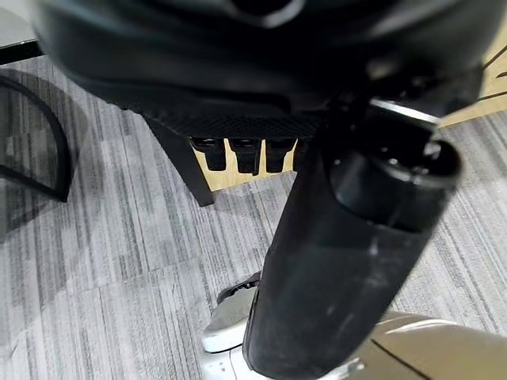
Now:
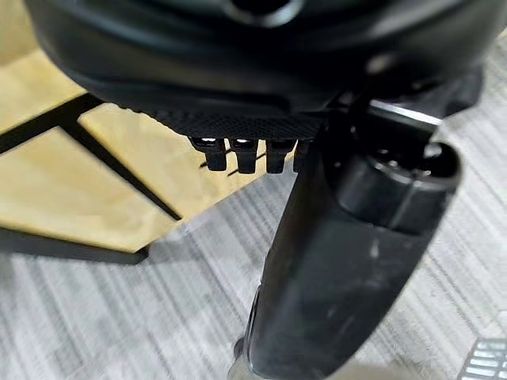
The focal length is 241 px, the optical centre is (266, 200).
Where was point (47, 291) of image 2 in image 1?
[127, 207]
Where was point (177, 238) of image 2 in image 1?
[240, 195]
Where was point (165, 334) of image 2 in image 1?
[214, 270]
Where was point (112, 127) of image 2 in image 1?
hidden
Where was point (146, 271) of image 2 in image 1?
[209, 214]
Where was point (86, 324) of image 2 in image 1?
[152, 242]
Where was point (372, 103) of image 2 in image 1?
on the gripper
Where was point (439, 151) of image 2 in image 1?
on the gripper
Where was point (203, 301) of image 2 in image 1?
[251, 253]
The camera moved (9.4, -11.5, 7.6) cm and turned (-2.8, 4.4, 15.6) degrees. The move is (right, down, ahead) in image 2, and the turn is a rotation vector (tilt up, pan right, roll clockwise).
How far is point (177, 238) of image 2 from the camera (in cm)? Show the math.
Match in image 1: (240, 195)
Lens distortion: small
With the camera's turn undone = (240, 195) rotated by (2.8, -4.4, -15.6) degrees = (219, 193)
Parallax in y = 193 − 238 = -45 px
Pixels from centre = 193 − 200 = -7 px
Depth = (focal length × move down − pixels from centre × move ahead) ÷ parallax = (241 × (-11.5) − (-7) × 7.6) ÷ (-45) = (-2771.5 − (-53.2)) ÷ (-45) = -2718.3 ÷ (-45) = 60.4 cm
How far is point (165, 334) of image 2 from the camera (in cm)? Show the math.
Match in image 1: (214, 270)
Lens distortion: small
With the camera's turn undone = (214, 270) rotated by (2.8, -4.4, -15.6) degrees = (215, 272)
Parallax in y = 272 − 334 = -62 px
Pixels from centre = 272 − 200 = 72 px
Depth = (focal length × move down − pixels from centre × move ahead) ÷ parallax = (241 × (-11.5) − 72 × 7.6) ÷ (-62) = (-2771.5 − 547.2) ÷ (-62) = -3318.7 ÷ (-62) = 53.5 cm
